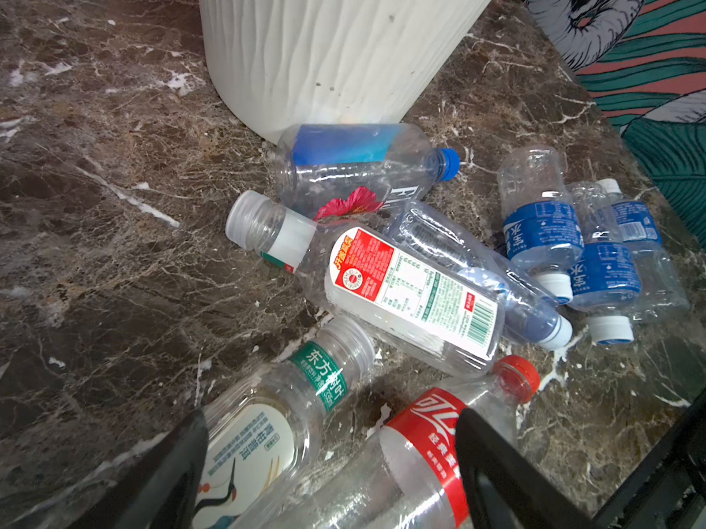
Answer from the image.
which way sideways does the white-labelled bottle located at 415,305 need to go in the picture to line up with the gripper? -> left
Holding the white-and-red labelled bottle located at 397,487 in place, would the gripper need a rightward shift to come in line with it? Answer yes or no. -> yes
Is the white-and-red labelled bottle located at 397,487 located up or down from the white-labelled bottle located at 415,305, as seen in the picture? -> down
